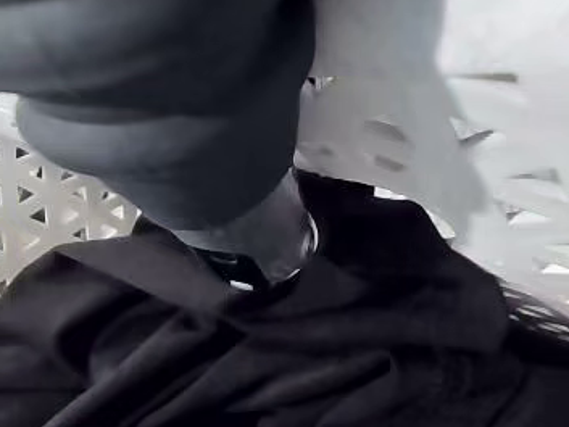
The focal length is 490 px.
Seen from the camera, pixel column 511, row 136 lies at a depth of 0.071 meters.
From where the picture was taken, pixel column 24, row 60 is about 0.052 meters away.
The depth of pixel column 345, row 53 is 0.070 meters.
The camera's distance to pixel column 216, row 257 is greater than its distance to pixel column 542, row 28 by 0.047 meters.
